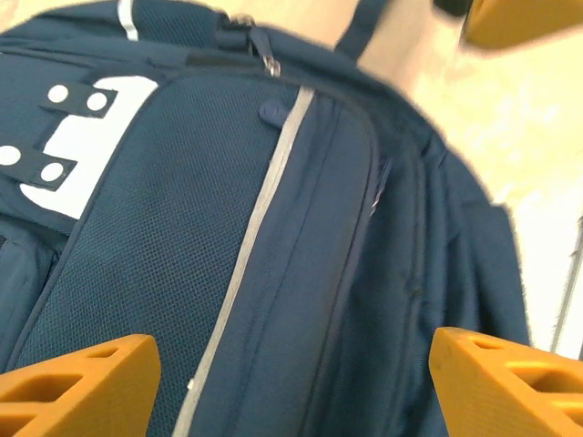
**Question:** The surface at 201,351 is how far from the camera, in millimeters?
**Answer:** 162 mm

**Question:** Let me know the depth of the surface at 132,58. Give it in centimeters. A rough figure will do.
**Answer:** 25 cm

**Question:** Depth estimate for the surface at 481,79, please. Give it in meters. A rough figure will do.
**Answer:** 0.27 m

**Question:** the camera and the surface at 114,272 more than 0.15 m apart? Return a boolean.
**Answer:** true

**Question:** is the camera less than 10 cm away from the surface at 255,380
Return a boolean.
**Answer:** false

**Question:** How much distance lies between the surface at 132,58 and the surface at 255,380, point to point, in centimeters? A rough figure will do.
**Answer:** 22 cm

